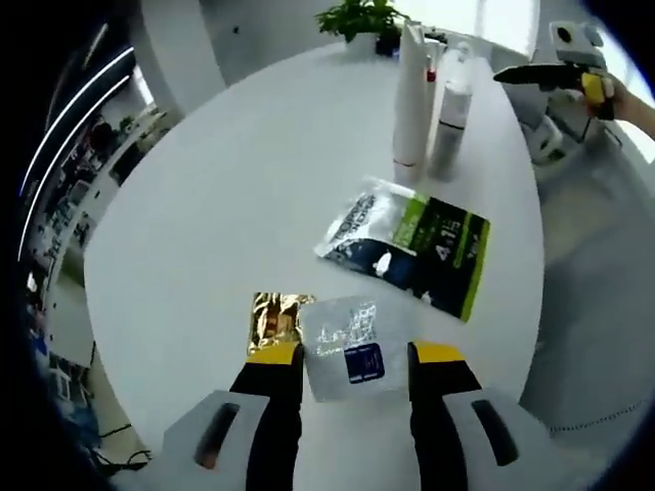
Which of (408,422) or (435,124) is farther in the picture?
(435,124)

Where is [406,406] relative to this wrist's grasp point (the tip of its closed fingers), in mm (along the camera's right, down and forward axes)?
(51, 76, 15)

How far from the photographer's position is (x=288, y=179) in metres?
0.271

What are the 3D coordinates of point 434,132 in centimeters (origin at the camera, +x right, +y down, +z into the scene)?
(14.3, -19.9, 30.0)

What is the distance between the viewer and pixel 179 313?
0.640ft

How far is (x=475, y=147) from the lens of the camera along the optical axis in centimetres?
27.5

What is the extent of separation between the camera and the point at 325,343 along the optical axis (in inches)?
4.81

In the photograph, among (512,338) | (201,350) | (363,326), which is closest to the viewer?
(363,326)

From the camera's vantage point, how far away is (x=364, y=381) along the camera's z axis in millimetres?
111

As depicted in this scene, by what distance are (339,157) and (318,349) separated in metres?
0.250

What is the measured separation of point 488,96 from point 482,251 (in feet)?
1.824

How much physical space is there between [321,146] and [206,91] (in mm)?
2732

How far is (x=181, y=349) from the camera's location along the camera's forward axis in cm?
17.4

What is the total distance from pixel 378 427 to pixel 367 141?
1.144 ft

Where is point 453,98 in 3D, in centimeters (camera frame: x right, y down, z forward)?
(9.9, -14.4, 14.8)

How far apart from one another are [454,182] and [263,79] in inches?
34.58

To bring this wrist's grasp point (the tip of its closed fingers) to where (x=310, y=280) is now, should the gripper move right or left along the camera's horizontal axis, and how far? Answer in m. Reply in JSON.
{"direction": "left", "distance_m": 0.033}

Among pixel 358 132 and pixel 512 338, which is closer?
pixel 512 338

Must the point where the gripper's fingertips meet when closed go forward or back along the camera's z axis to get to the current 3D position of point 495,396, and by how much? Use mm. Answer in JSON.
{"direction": "back", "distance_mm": 75}

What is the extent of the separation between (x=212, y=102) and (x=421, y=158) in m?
0.914

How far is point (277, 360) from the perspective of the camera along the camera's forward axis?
3.34 inches

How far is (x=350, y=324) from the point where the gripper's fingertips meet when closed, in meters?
0.009

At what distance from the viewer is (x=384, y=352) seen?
0.371 feet

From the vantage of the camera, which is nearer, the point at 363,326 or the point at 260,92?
the point at 363,326

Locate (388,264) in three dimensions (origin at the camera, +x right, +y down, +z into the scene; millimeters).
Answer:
(37, 11, 197)

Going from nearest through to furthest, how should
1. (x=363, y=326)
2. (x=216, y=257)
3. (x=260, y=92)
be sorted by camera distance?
(x=363, y=326) < (x=216, y=257) < (x=260, y=92)

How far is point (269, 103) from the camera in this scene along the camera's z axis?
438 millimetres
